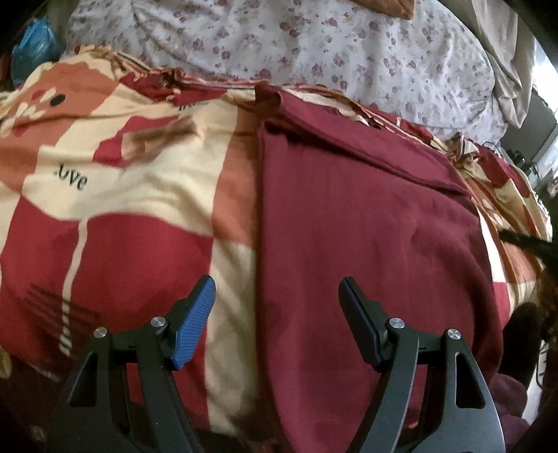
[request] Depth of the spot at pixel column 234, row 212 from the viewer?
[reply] About 17.1 centimeters.
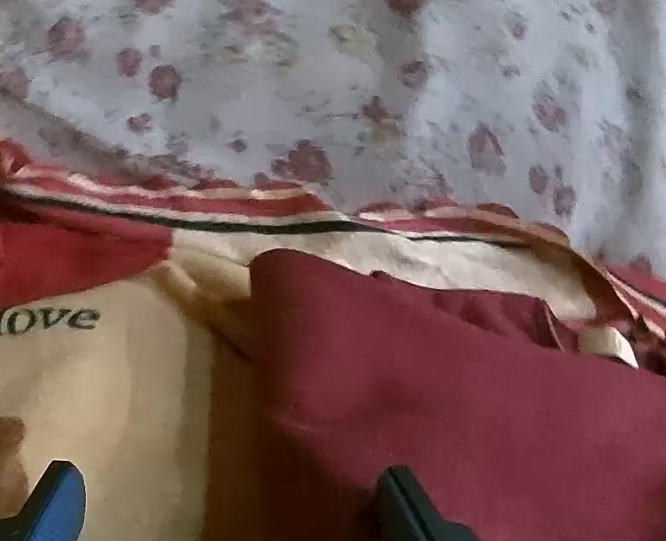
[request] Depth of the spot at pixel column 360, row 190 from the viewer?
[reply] About 30.5 centimeters.
